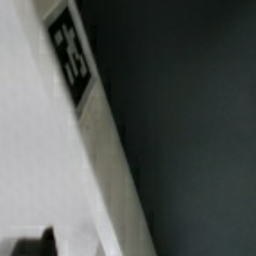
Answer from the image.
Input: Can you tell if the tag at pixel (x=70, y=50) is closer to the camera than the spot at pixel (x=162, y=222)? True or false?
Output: true
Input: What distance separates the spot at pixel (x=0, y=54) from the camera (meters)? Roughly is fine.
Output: roughly 0.14 m
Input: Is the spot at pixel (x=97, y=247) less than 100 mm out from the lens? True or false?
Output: false
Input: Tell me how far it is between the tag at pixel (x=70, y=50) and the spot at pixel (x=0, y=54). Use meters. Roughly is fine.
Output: roughly 0.05 m
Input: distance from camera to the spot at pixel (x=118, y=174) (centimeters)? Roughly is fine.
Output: roughly 13 cm
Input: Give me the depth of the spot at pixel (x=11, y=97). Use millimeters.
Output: roughly 147 mm
